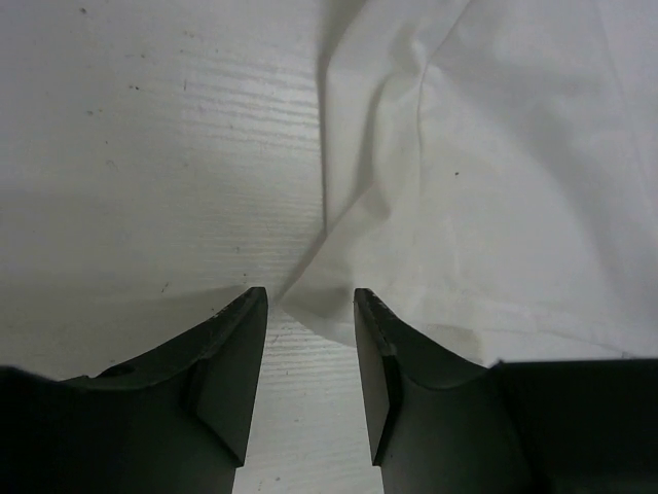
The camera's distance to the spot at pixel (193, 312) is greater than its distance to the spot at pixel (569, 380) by 11.7cm.
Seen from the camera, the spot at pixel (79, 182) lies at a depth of 12.8cm.
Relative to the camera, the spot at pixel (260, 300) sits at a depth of 13.5cm.
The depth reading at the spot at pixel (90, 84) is 12.4cm.
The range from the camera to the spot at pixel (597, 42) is 20.8cm.
